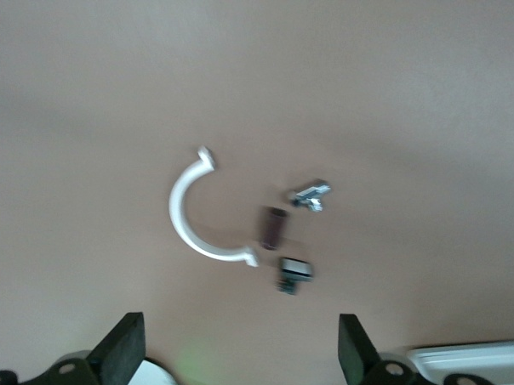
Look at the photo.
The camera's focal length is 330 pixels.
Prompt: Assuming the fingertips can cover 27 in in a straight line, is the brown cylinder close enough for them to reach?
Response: yep

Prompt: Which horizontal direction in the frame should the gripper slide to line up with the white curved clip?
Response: left

